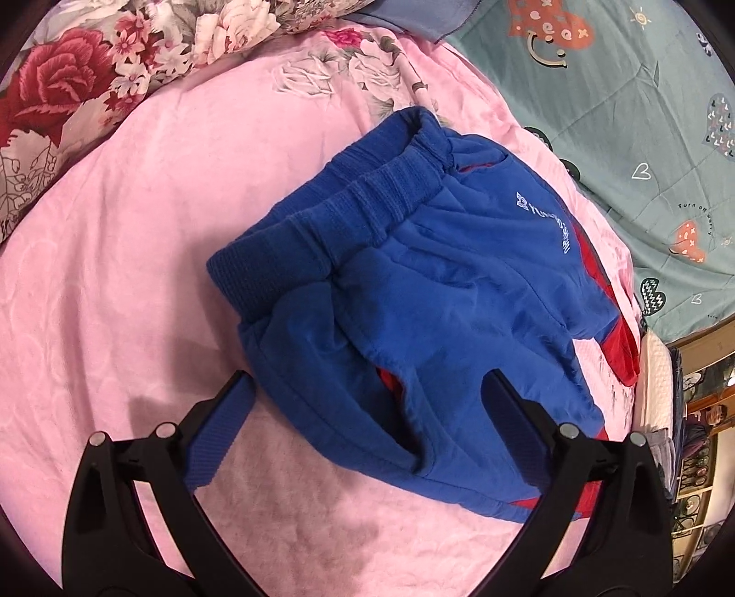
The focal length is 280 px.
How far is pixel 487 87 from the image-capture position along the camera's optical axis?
304 mm

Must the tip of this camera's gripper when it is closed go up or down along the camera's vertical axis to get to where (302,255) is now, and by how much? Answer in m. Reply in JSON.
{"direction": "up", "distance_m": 0.051}

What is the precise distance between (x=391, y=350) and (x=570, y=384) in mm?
238

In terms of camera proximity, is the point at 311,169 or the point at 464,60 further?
the point at 464,60

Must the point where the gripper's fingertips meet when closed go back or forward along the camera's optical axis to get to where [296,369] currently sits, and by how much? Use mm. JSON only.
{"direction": "back", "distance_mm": 26}

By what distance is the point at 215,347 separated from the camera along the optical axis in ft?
0.362

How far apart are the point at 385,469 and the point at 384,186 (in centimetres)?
13.7

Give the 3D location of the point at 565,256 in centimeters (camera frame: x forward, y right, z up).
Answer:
(28.5, 24.5, 4.6)

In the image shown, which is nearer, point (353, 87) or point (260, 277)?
point (260, 277)

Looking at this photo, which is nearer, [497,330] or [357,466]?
[357,466]

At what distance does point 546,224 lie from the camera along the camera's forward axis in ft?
0.739

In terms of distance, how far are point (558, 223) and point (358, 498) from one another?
30.8cm

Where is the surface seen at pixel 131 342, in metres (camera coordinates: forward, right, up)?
(0.090, -0.103, -0.022)

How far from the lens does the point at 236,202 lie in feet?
0.440

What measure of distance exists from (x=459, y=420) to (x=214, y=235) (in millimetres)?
164

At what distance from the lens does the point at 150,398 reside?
88 mm

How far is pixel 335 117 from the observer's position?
0.184m

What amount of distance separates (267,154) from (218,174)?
0.109ft

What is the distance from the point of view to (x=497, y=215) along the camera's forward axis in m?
0.195

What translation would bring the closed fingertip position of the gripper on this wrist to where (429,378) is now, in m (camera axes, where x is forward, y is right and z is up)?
(0.010, 0.033, -0.010)

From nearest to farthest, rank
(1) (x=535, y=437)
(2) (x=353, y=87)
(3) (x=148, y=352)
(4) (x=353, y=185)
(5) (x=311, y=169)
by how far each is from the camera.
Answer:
(1) (x=535, y=437) → (3) (x=148, y=352) → (4) (x=353, y=185) → (5) (x=311, y=169) → (2) (x=353, y=87)

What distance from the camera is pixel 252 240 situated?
10.8 cm

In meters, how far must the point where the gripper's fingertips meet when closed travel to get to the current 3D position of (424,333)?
0.034

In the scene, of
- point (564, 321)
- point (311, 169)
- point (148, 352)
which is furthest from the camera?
point (564, 321)

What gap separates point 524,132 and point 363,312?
37.0 centimetres

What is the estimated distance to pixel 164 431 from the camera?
0.061 meters

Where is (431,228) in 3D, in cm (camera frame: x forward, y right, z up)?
(15.6, 3.6, 3.7)
